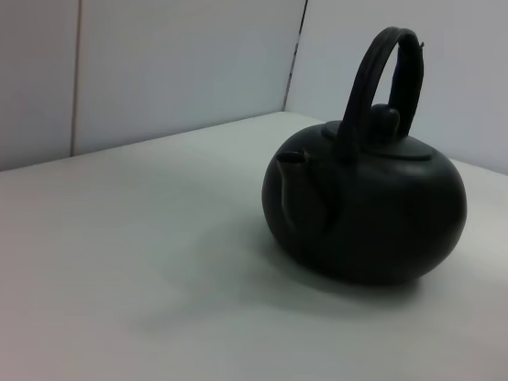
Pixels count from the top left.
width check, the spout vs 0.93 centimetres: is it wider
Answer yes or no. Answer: yes
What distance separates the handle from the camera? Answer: 31.8 centimetres
